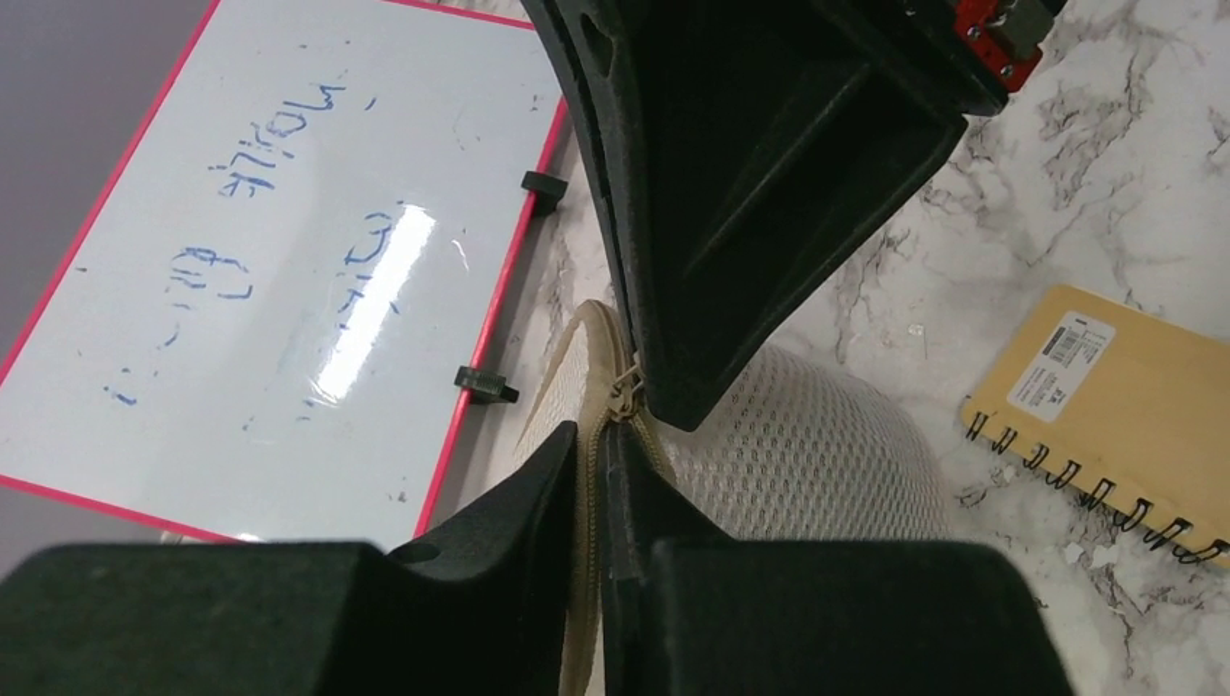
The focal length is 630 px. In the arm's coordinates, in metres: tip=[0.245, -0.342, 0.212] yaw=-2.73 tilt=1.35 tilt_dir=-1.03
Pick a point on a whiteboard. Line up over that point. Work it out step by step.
Whiteboard: at (228, 392)
Spot straight below the gripper: (795, 544)
Offset right in the image ≈ -0.320 m
Offset up in the image ≈ 0.102 m
Image right, in the arm's axes = (cos(yaw), sin(yaw)) = (cos(-2.73), sin(-2.73)) = (-0.916, -0.400)
Image up, in the arm's axes = (-sin(yaw), cos(yaw)) = (0.400, -0.916)
Move = offset right · image right + offset up · image up = -0.320 · (-0.916, -0.400) + 0.102 · (0.400, -0.916) = (0.334, 0.035) m
Target = tip + move = (0.245, -0.342) + (0.334, 0.035) = (0.579, -0.307) m
Length of the move = √(0.334² + 0.035²) = 0.336 m
Lined up before the move (within 0.02 m)? 0.336 ≥ 0.02, so no
